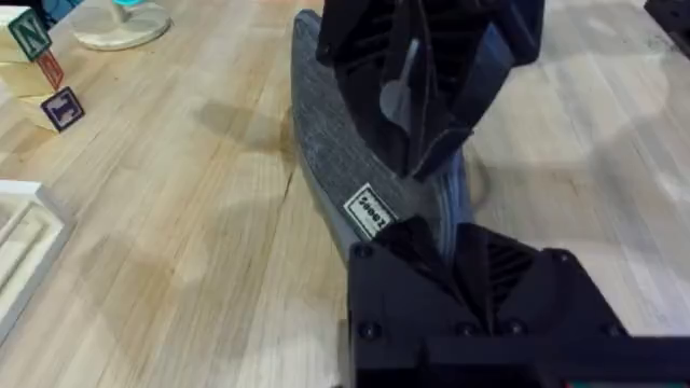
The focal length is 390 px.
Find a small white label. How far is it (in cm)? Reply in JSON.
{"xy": [368, 209], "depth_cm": 20.8}
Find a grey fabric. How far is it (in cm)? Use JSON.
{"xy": [341, 165], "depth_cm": 21.9}
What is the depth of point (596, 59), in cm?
40.4
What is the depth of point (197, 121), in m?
0.340
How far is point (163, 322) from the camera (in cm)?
22.3
